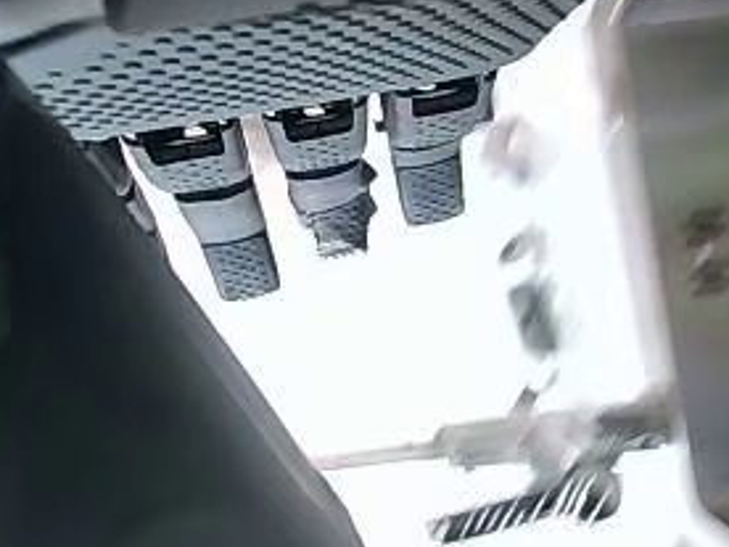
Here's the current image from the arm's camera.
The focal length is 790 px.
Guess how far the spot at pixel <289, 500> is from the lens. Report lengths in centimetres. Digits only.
7.6
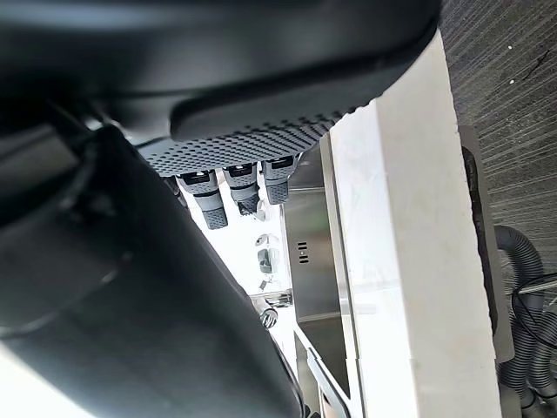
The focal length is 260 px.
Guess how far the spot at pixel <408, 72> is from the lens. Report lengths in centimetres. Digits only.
16.0
